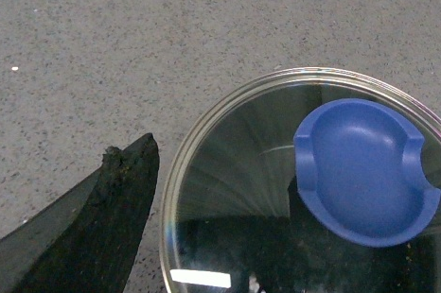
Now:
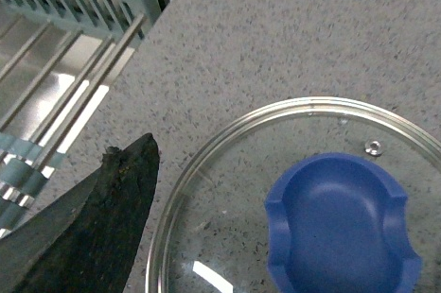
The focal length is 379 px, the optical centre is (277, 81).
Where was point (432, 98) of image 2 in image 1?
[119, 112]
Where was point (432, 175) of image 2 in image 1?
hidden
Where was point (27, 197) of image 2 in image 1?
out of view
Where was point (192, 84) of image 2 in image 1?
out of view
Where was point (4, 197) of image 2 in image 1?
out of view
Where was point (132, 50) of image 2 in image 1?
out of view
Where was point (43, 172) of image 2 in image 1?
out of view
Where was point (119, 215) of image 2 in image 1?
on the gripper
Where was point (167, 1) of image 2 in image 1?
out of view
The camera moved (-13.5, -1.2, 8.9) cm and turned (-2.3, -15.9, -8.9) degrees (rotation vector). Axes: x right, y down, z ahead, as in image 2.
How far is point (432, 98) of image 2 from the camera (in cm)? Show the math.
Match in image 1: (119, 112)
Lens distortion: small
Without the rotation = (119, 112) rotated by (2.3, 15.9, 8.9) degrees = (231, 80)
Shift in x = 231 - 432 = -201 px
Pixels from centre = 231 - 277 = -46 px
Depth = (focal length * move right - pixels from centre * move ahead) / shift = (379 * (-13.5) - (-46) * 8.9) / (-201) = (-5116.5 - (-409.4)) / (-201) = -4707.1 / (-201) = 23.4 cm
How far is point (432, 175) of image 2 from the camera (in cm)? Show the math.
Match in image 1: hidden, so can't triangulate
Depth by eye ≈ 20.3 cm
